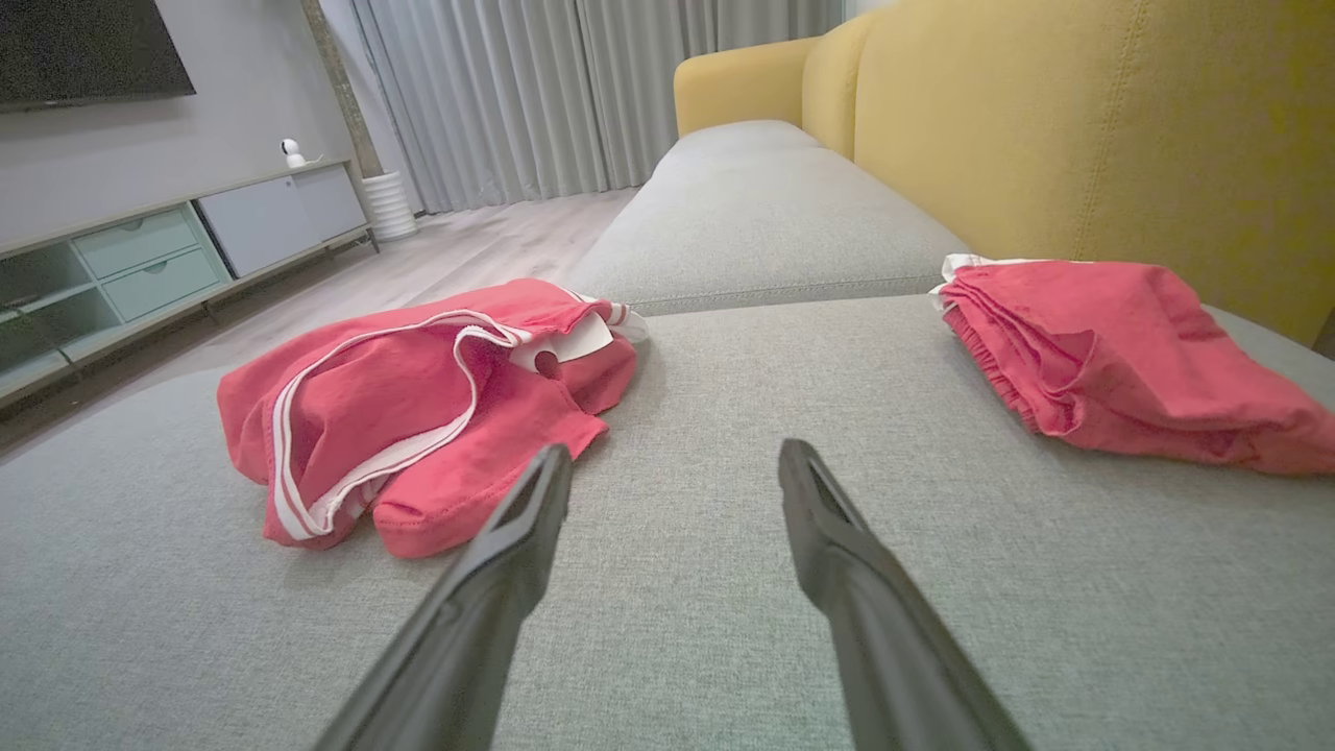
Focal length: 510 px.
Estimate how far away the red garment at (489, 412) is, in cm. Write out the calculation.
Physical size ≈ 21.3 cm
Edge pixels: (241, 472), (628, 380)
Apparent size = √((628 − 241)² + (472 − 380)²) = 398 px
Distance from the camera = focal length × physical size / apparent size = 510 × 21.3 / 398 = 27.3 cm
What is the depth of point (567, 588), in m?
0.21
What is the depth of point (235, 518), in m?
0.28
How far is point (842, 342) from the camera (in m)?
0.35
